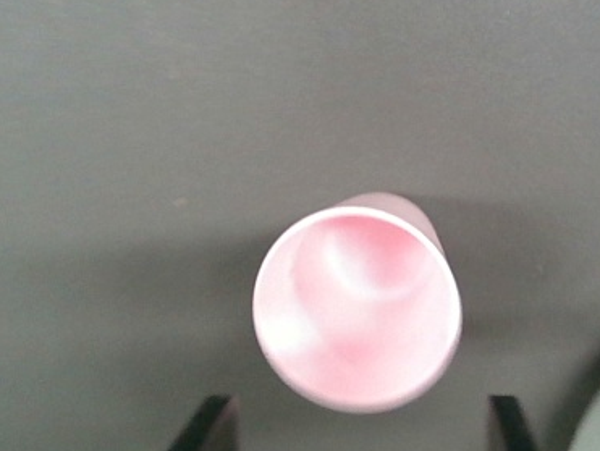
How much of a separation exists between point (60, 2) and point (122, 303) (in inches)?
5.89

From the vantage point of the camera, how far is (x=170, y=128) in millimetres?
313

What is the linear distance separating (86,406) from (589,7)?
32.7 centimetres

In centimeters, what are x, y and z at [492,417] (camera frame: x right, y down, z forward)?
(4.5, 4.5, 14.2)

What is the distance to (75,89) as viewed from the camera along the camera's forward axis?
31.7 cm

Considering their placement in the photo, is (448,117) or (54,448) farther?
(54,448)

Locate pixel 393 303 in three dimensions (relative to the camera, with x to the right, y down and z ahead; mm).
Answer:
(44, 36, 291)

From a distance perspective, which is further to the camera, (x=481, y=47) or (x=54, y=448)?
(x=54, y=448)

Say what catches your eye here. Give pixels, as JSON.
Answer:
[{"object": "cup", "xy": [356, 316]}]

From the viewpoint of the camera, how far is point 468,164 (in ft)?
0.957

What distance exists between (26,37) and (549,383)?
0.309m

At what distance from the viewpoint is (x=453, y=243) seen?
0.990ft

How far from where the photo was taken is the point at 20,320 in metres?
0.352

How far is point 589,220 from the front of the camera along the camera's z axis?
287 millimetres

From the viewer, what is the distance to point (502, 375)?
0.313 meters

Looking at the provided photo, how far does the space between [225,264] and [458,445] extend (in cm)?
15.5

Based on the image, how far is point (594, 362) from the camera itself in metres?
0.303

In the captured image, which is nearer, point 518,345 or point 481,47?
point 481,47
